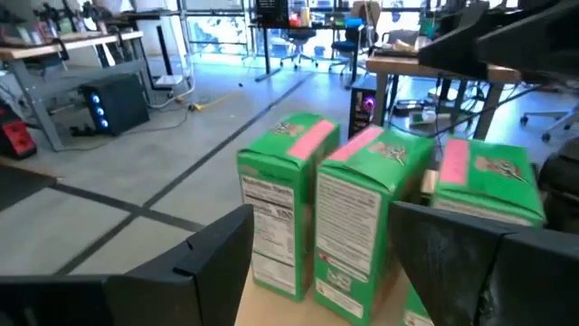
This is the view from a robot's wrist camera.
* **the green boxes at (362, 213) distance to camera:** 15.2 centimetres
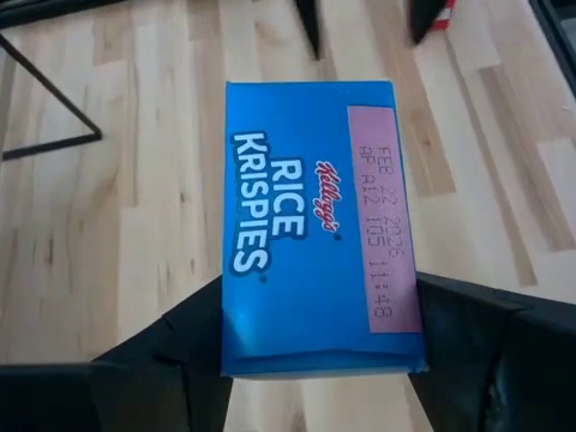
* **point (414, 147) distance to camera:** 41.0 centimetres
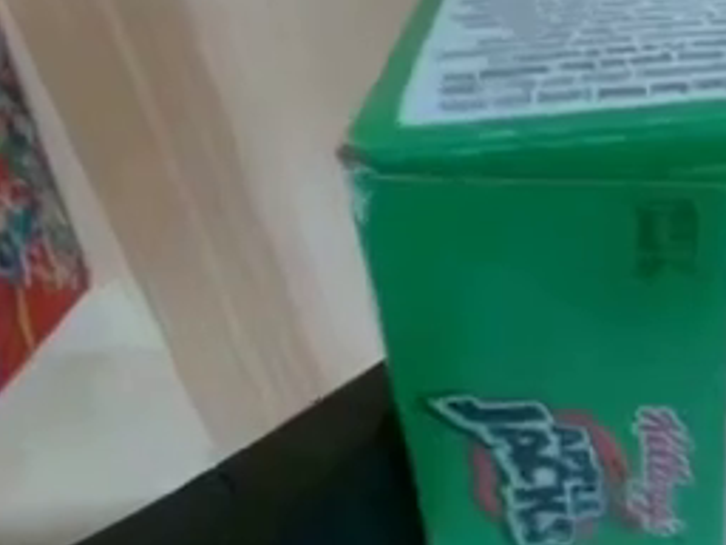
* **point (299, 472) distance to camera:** 7.7 centimetres
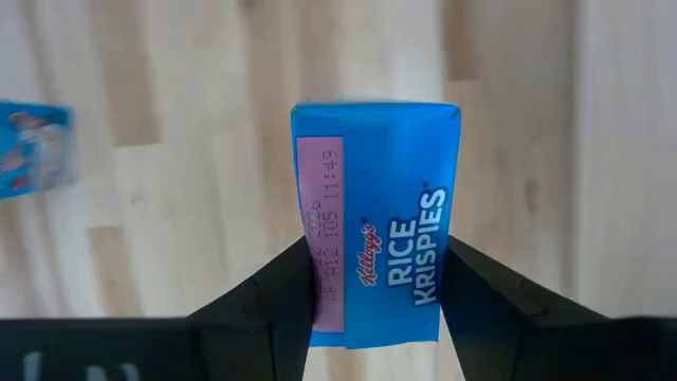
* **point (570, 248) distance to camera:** 33.5 centimetres
